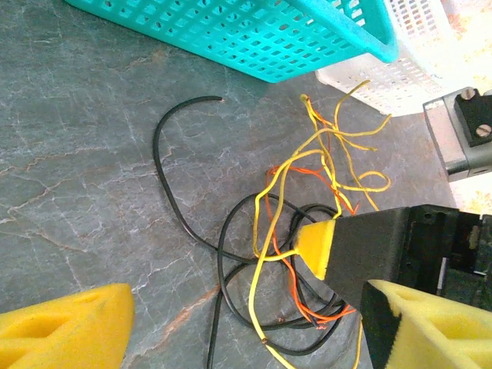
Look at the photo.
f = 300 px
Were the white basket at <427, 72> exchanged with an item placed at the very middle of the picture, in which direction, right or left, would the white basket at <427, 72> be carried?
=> Left.
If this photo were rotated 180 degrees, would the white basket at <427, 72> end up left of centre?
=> Yes.
